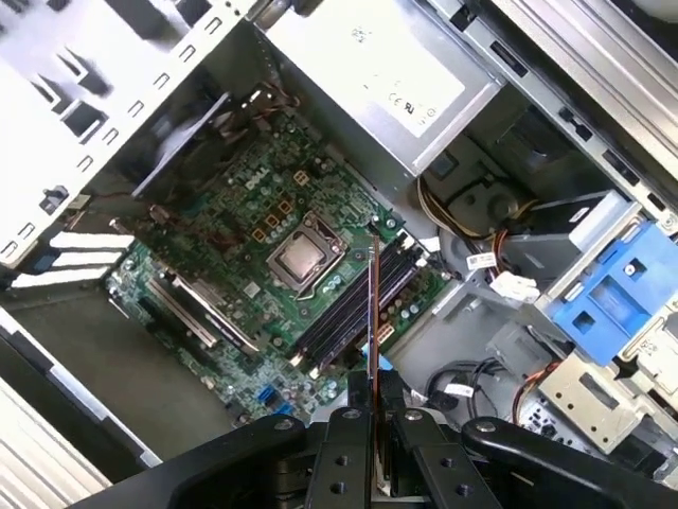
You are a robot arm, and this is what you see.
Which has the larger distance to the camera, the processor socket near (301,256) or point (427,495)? The processor socket near (301,256).
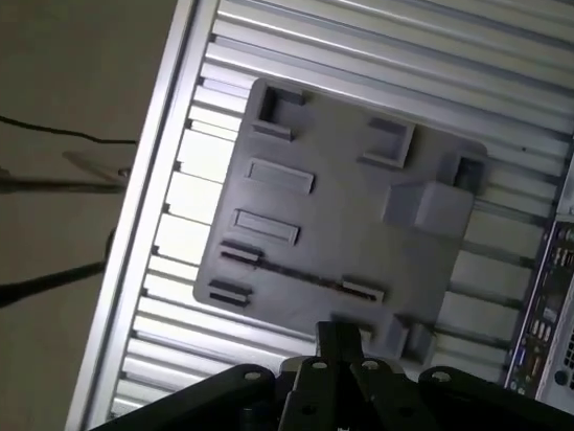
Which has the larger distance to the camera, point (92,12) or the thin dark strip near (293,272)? Point (92,12).
